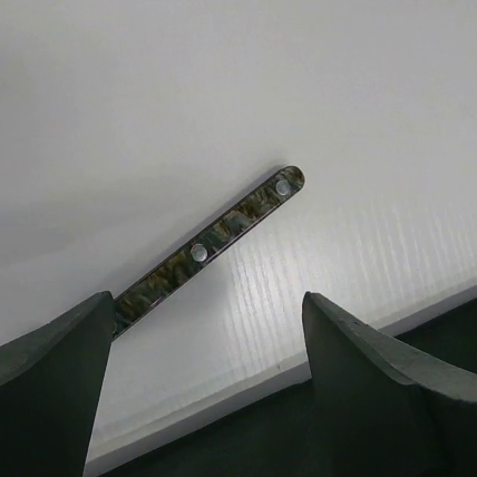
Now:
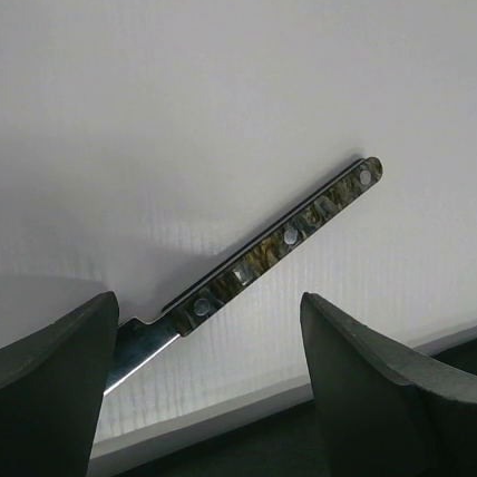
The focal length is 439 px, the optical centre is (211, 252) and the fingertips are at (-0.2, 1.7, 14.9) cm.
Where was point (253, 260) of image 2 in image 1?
[159, 279]
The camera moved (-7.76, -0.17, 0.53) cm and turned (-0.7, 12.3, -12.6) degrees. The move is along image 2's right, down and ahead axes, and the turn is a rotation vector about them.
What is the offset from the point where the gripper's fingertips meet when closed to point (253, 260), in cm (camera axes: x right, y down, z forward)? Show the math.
In image 1: (159, 279)
Lens distortion: small
With the camera's turn undone = (159, 279) rotated by (0.7, -12.3, 12.6) degrees = (56, 252)
Shift in x = 56 − 253 = -197 px
Pixels from centre = 56 − 211 = -155 px
Depth = (focal length × move right − pixels from centre × move ahead) ÷ shift = (439 × (-7.76) − (-155) × 0.53) ÷ (-197) = (-3406.64 − (-82.15)) ÷ (-197) = -3324.49 ÷ (-197) = 16.9 cm
Right of the camera = (x − centre x) × depth ÷ focal length = (253 − 211) × 16.9 ÷ 439 = 1.6 cm
Down from the camera = (y − centre y) × depth ÷ focal length = (260 − 252) × 16.9 ÷ 439 = 0.3 cm
Offset = (right, down, depth) − fingertips = (1.6, 0.3, 16.9) − (-0.2, 1.7, 14.9) = (1.8, -1.4, 2.0) cm
Between the fingers? no
